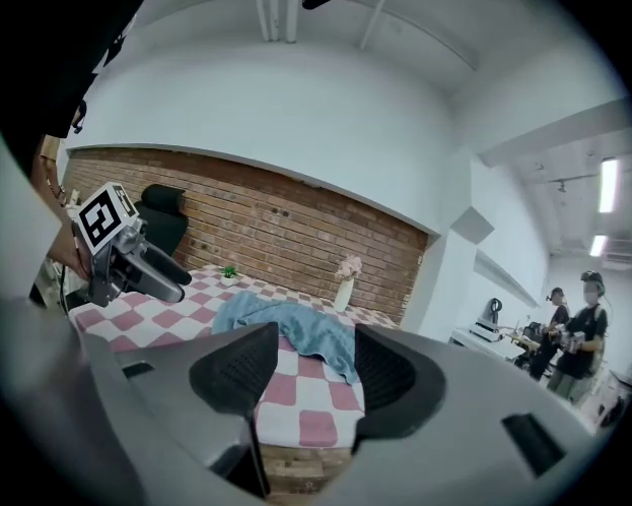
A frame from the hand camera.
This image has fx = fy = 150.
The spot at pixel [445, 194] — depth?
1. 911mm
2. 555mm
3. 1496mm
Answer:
1.
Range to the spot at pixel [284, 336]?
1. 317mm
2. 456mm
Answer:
2.
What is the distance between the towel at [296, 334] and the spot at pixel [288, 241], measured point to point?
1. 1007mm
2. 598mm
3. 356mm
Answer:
2.
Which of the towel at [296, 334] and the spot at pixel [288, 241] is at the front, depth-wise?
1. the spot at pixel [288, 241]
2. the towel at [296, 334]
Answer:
2.
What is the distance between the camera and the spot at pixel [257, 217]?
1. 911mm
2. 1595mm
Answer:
1.
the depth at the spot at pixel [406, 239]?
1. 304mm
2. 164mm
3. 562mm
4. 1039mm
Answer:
4.
